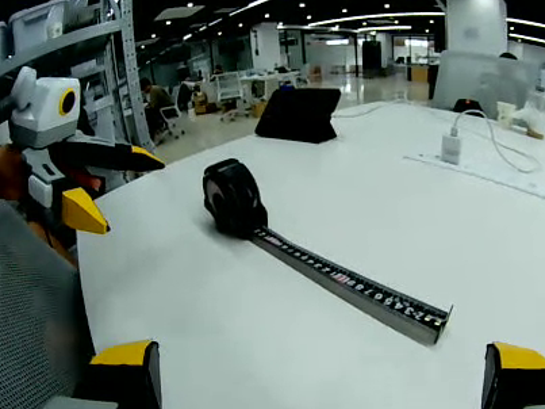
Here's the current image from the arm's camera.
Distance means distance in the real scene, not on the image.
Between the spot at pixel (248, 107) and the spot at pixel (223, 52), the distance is 1.59 m.
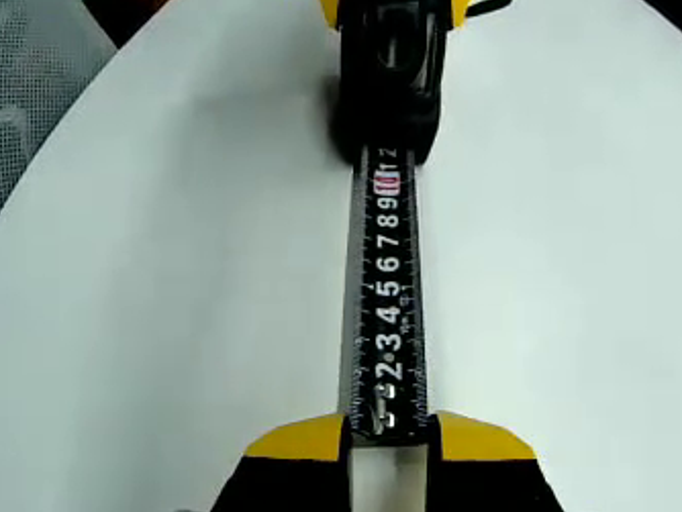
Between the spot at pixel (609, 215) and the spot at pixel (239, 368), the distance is 0.17 m.
